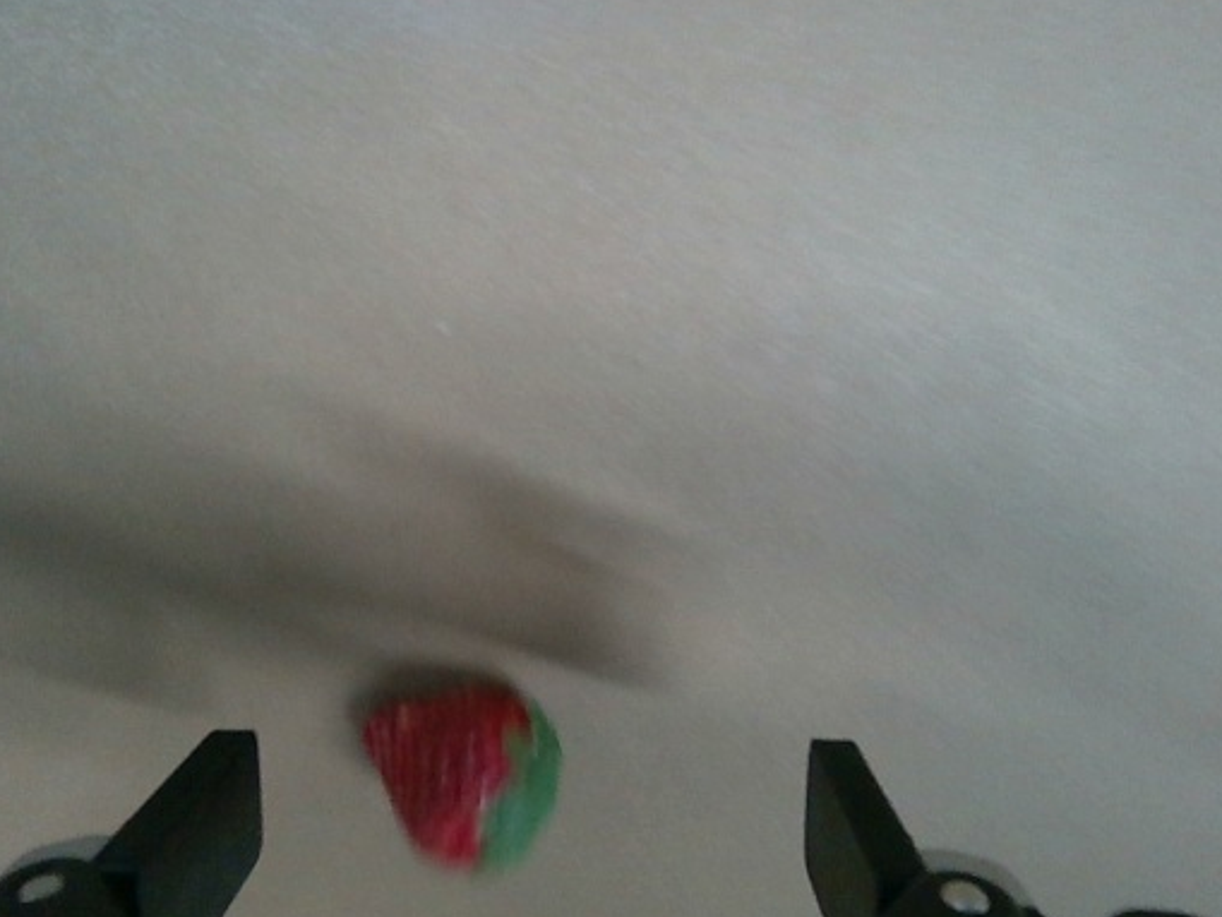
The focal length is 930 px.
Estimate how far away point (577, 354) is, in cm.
16.0
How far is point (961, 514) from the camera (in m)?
0.180
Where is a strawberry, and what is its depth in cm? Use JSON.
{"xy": [466, 754], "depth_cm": 16.6}
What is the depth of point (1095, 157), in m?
0.161
